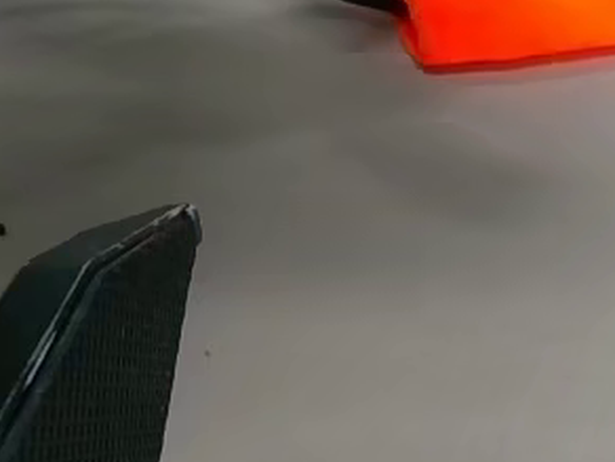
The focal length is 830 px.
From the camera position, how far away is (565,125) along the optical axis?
1.158ft

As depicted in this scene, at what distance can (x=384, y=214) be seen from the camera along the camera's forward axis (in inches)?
11.78

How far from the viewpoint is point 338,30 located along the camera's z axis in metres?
0.381

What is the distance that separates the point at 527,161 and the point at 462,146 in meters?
0.028

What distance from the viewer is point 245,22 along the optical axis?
377 mm

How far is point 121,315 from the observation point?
0.267 feet

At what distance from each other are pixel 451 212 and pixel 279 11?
14.2 cm

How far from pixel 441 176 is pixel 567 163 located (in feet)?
0.190

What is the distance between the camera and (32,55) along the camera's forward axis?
0.343m

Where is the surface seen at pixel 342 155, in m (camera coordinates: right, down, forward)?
(0.014, -0.029, 0.320)

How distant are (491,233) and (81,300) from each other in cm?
23.9

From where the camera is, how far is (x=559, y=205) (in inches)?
12.32

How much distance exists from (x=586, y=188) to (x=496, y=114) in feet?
0.175

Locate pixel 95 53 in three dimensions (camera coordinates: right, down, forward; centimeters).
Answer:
(-8.6, -7.3, 34.8)

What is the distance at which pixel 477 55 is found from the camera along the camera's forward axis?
14.58 inches

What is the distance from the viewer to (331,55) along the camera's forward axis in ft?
1.202

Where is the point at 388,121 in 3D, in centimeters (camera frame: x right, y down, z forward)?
(3.4, -4.5, 33.8)

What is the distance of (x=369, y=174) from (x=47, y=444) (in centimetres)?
25.3
